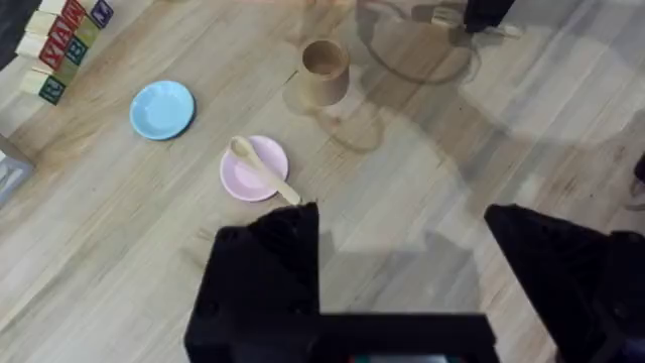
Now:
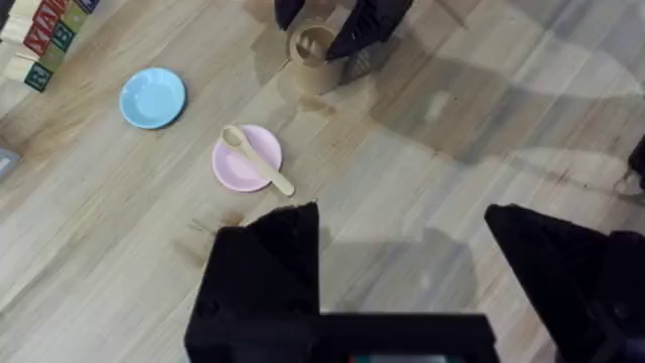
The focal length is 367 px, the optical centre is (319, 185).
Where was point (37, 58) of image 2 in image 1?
[52, 72]
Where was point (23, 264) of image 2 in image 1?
[34, 273]
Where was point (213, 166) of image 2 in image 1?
[220, 176]
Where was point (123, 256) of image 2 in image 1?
[132, 265]
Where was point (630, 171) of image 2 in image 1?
[636, 181]
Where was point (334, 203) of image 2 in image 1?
[339, 212]
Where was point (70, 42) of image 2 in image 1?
[82, 56]
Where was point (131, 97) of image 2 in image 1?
[141, 109]
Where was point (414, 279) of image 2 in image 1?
[420, 289]
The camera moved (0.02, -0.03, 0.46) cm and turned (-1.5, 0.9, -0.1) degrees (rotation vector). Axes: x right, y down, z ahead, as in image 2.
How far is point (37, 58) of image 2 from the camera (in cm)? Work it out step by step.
Match in image 1: (52, 72)
Lens distortion: small
Corrected for the turn = (52, 72) rotated by (1.5, -0.9, 0.1) degrees = (41, 60)
Disparity in x = 41 - 37 = 4 px, too small to triangulate
Depth by eye ≈ 43.7 cm
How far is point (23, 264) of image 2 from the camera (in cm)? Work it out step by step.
Match in image 1: (34, 273)
Lens distortion: small
Corrected for the turn = (34, 273) rotated by (1.5, -0.9, 0.1) degrees = (26, 263)
Disparity in x = 26 - 23 = 3 px, too small to triangulate
Depth by eye ≈ 40.9 cm
